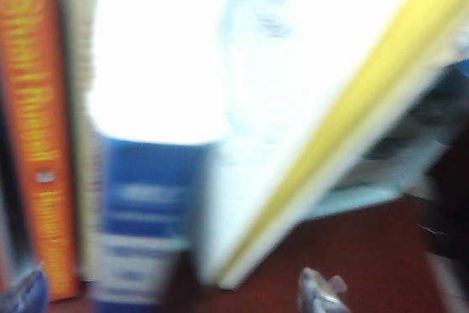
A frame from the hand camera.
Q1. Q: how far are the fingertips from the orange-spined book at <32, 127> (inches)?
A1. Around 3.7 in, I'd say.

